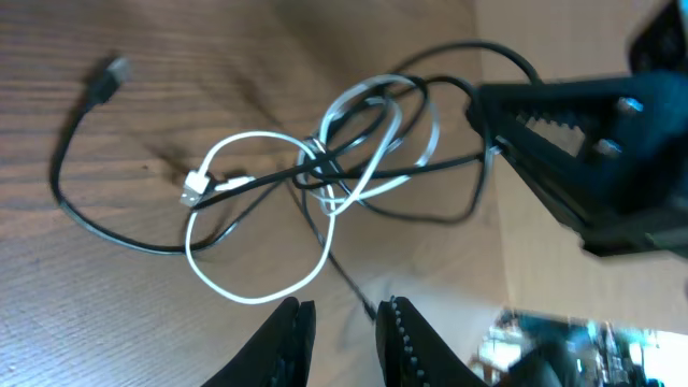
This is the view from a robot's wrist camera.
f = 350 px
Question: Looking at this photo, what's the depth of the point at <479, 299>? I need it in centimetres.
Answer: 73.4 cm

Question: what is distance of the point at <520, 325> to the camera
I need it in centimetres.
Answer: 274.0 cm

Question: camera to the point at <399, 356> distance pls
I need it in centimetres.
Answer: 7.6 cm

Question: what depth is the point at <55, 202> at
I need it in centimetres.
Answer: 21.6 cm

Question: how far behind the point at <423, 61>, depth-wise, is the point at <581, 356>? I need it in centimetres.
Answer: 146.6 cm

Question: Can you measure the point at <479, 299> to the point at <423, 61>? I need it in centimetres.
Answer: 49.4 cm

